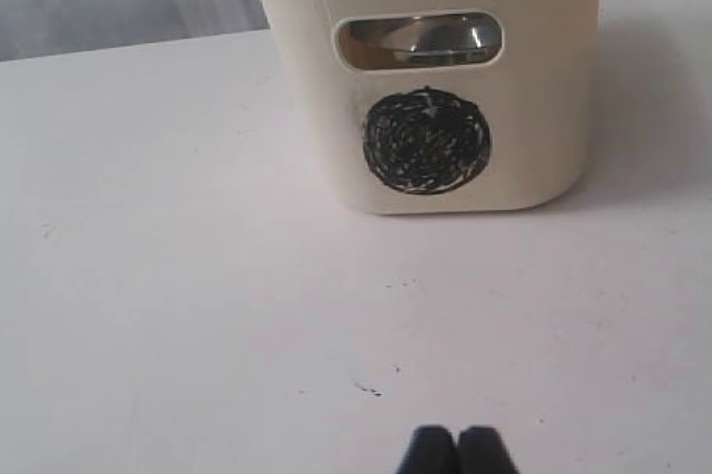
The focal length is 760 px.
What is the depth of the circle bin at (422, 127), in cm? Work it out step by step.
Actual size: about 15.5 cm
Edge pixels: (289, 77), (592, 77)
Size in the image = 592 - 289 = 303 px
Distance from the camera = focal length * actual size / size in the image = 760 * 15.5 / 303 = 38.9 cm
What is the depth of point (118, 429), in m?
0.330
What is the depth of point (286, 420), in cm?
32.3
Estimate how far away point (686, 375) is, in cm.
31.9
